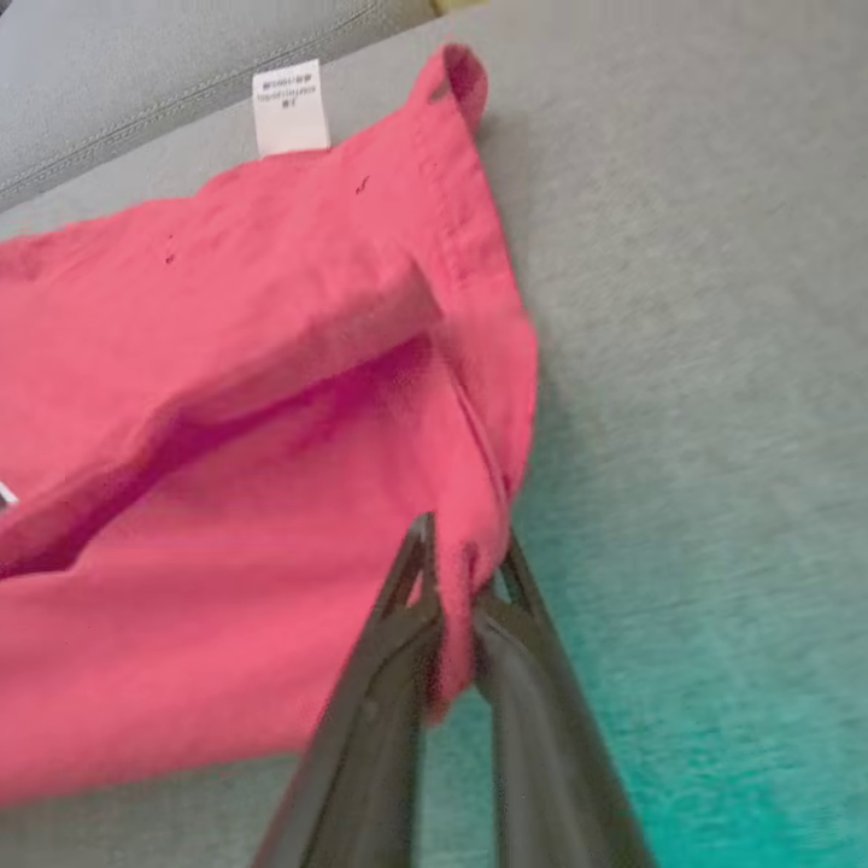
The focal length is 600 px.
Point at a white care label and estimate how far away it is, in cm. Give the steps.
Position in the image: (287, 88)
Opposite edges: (283, 67), (295, 151)
Size in pixels = sqrt((295 - 283)**2 + (151 - 67)**2) = 85 px
Physical size ~ 3.1 cm
Distance from the camera = focal length * physical size / size in pixels = 600 * 3.1 / 85 = 21.9 cm
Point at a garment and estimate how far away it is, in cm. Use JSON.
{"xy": [57, 508], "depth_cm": 13.4}
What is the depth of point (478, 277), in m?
0.154
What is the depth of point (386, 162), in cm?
18.8
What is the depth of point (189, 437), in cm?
13.7
